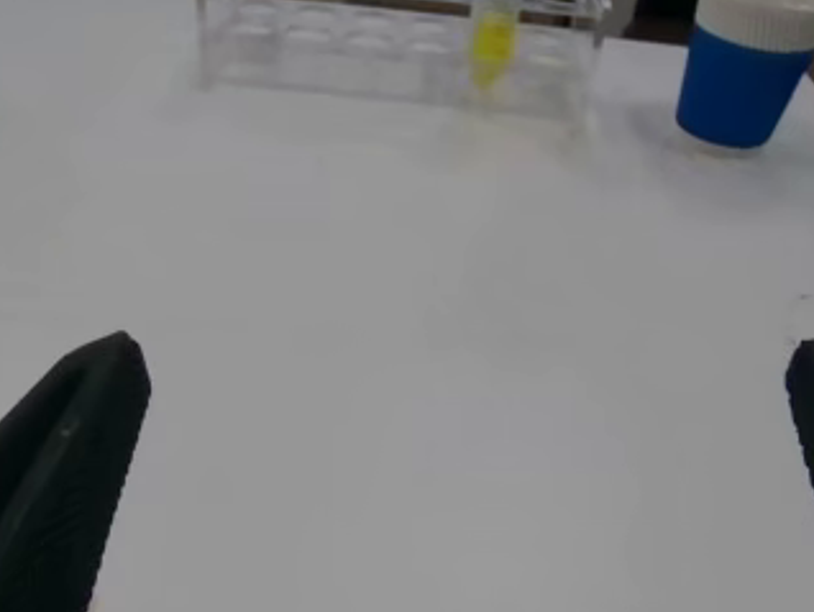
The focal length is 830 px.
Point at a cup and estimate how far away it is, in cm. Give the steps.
Position in the image: (766, 8)
Edge pixels: (688, 47), (804, 68)
Apparent size = √((804 − 688)² + (68 − 47)²) = 118 px
Actual size ≈ 6.5 cm
Depth = focal length × actual size ÷ apparent size = 830 × 6.5 ÷ 118 = 45.7 cm
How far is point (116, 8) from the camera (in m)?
0.593
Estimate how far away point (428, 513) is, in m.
0.284
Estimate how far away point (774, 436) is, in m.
0.328
